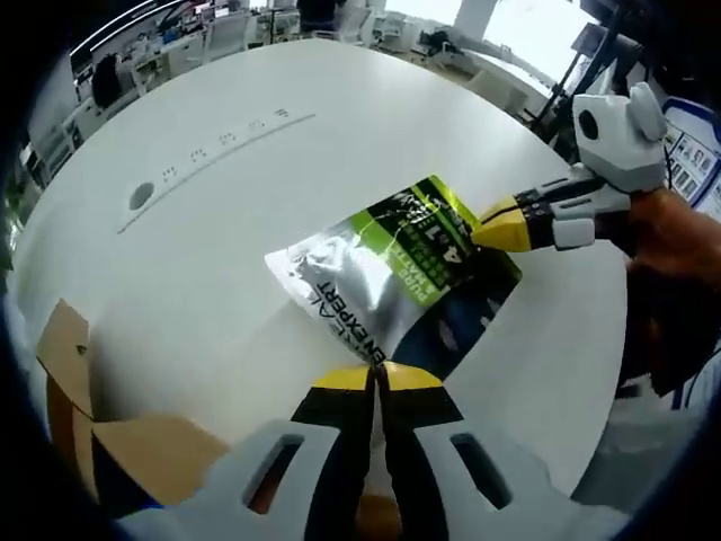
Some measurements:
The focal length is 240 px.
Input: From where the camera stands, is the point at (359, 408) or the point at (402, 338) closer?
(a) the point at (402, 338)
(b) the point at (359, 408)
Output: b
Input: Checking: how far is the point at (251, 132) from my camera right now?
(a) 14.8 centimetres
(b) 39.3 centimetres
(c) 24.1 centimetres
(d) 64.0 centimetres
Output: c
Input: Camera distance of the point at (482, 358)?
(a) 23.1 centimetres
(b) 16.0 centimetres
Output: b
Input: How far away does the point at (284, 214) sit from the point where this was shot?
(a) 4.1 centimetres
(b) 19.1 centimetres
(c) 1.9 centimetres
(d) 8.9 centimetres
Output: b
